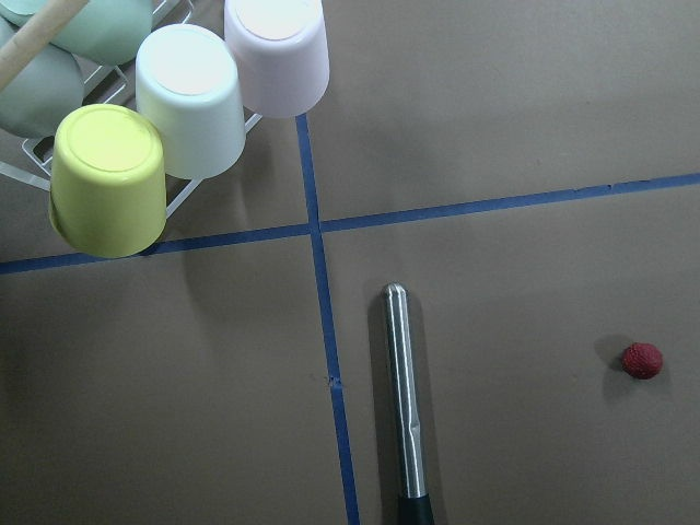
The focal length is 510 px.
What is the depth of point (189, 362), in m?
0.430
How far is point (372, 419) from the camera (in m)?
0.430
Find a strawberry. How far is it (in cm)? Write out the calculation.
Pixel: (642, 360)
Edges: (642, 342), (642, 378)
Span in pixels = 378 - 342 = 36 px
Real span ~ 3.0 cm
Distance from the camera = focal length * real span / span in pixels = 510 * 3.0 / 36 = 42.5 cm
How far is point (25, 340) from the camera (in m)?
0.428
